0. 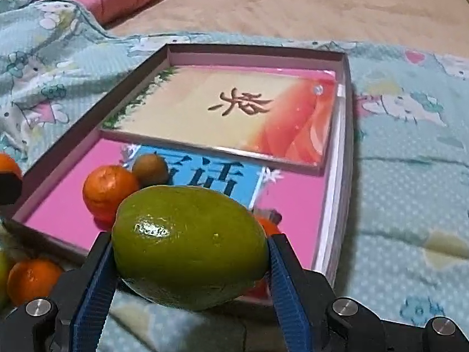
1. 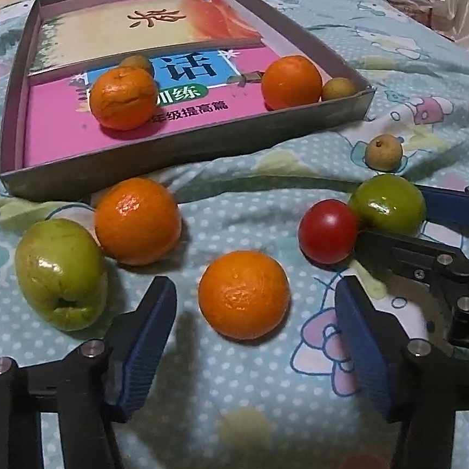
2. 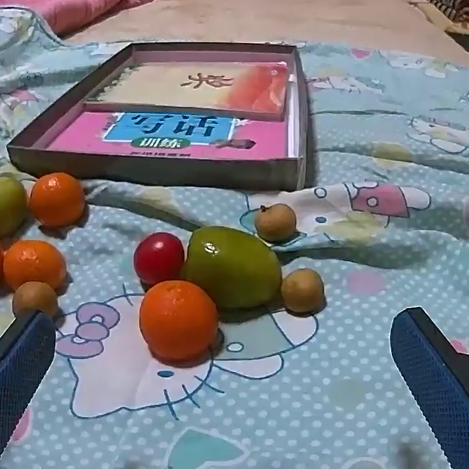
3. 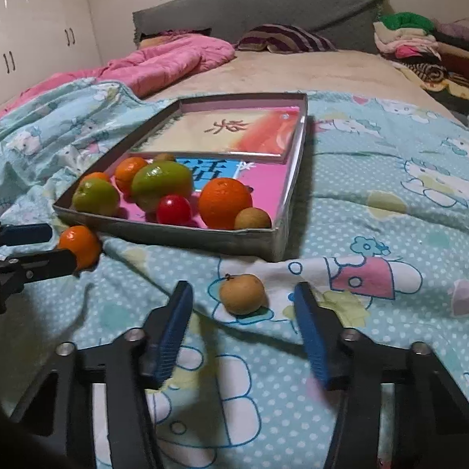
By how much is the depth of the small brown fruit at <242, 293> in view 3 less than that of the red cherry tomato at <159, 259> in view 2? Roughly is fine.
9 cm
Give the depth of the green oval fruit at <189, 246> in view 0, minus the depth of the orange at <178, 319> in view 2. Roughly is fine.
-8 cm
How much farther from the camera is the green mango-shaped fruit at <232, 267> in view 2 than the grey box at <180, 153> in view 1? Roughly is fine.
4 cm
